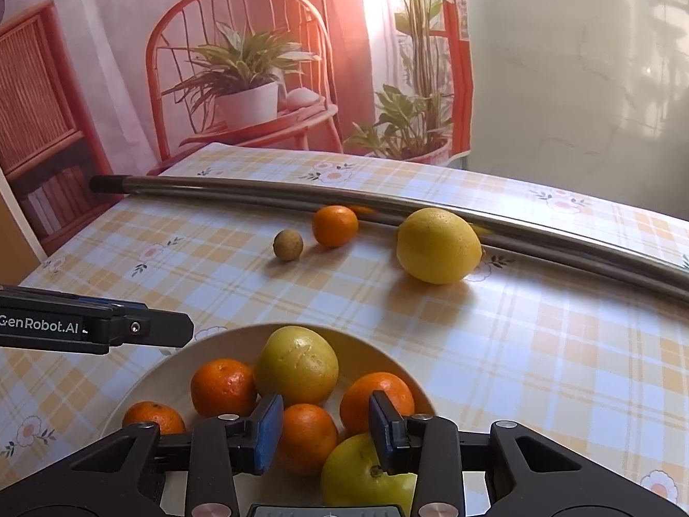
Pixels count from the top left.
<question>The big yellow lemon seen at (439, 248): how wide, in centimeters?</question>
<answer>5.8 centimeters</answer>
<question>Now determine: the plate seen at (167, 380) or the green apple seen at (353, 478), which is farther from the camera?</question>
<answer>the plate</answer>
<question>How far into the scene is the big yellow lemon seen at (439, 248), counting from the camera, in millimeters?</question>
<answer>251 millimeters</answer>
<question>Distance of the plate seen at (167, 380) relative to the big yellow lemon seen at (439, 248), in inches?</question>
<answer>7.8 inches</answer>
